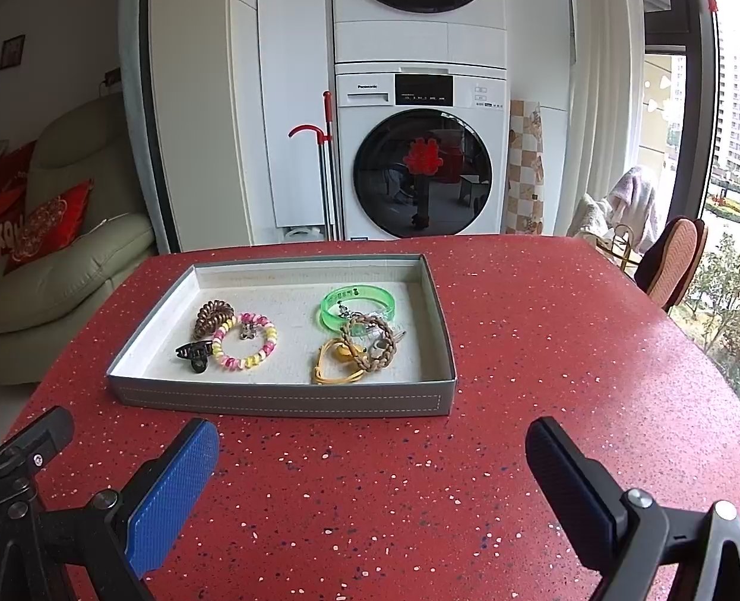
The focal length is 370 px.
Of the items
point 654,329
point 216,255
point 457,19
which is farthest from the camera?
point 457,19

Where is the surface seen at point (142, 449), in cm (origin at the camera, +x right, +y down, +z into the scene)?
(-18.1, 11.6, 23.2)

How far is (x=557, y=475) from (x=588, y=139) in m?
1.271

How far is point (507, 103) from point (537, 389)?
117.6 cm

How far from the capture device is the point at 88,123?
1110 millimetres

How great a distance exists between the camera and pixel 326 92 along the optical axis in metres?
0.939

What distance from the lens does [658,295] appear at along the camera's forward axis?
0.662m

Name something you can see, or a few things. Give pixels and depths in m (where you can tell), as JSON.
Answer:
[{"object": "braided band", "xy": [366, 359]}, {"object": "grey tray", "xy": [280, 401], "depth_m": 0.254}, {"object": "green bangle", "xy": [334, 312]}, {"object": "yellow heart-shaped band", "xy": [330, 370]}, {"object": "red speckled table", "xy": [559, 386], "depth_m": 0.279}, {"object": "chair", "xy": [671, 262], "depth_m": 0.613}]

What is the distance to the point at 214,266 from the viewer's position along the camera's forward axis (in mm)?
430

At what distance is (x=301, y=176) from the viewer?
1284 mm

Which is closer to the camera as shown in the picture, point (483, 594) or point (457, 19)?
point (483, 594)

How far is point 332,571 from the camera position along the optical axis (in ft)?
0.536

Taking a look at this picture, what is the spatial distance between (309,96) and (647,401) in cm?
127.2

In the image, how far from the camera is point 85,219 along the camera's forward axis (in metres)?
1.123

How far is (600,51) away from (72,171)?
2.055m

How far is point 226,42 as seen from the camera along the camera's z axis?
0.758 metres

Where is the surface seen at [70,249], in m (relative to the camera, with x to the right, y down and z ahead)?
(-0.886, -0.163, 0.809)

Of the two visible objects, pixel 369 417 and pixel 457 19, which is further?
pixel 457 19
